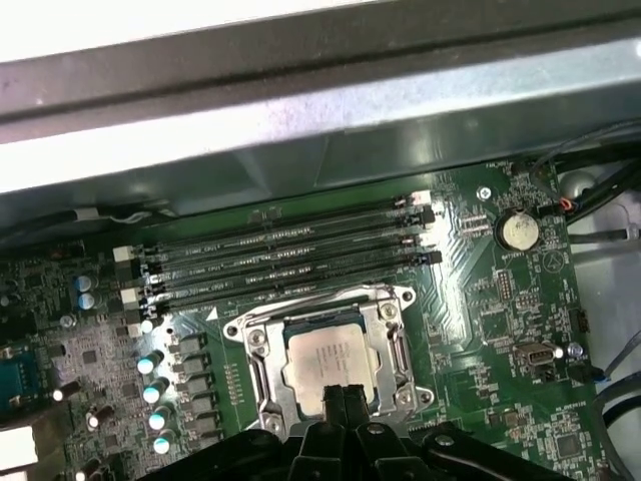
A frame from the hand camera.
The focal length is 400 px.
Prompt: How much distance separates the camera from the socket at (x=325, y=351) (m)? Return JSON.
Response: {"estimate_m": 0.205}

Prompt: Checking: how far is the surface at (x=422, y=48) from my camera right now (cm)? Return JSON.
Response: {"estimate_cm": 6.2}

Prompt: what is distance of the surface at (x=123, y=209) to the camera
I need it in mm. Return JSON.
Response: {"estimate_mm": 175}

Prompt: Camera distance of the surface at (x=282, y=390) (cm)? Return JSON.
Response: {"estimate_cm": 20.6}

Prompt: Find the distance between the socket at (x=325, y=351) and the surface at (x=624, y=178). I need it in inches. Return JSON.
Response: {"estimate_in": 7.9}

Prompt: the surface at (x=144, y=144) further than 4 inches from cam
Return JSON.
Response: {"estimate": false}

